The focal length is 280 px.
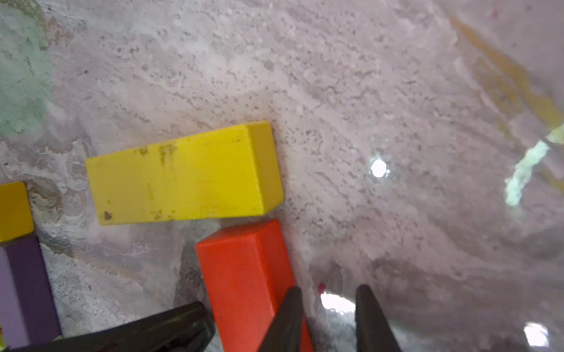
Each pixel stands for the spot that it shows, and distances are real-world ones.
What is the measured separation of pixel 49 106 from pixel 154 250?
0.097 meters

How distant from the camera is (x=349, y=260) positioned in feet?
0.323

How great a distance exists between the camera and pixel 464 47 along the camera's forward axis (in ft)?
0.220

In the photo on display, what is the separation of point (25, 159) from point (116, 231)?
0.082 m

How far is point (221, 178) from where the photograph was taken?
0.100 meters

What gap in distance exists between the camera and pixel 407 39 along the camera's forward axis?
0.074 meters

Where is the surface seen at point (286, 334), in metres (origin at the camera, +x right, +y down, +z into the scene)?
(0.002, 0.038, 0.077)

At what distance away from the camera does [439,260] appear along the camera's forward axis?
0.272 ft

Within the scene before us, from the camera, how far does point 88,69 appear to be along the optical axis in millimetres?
148

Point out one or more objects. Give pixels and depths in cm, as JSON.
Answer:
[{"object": "long yellow block", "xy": [181, 176], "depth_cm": 11.0}, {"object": "table", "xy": [357, 72], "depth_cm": 8.3}, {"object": "red block", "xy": [244, 278], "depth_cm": 10.3}]

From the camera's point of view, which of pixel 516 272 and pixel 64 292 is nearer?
pixel 516 272

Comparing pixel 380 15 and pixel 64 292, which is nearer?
pixel 380 15

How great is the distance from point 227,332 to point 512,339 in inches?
3.67

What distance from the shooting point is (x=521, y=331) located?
0.076 meters

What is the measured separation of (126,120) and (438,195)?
137 millimetres

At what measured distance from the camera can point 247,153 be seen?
0.304ft

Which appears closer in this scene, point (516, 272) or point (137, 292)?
point (516, 272)

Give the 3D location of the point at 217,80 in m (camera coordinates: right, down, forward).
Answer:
(-0.024, -0.035, 0.111)
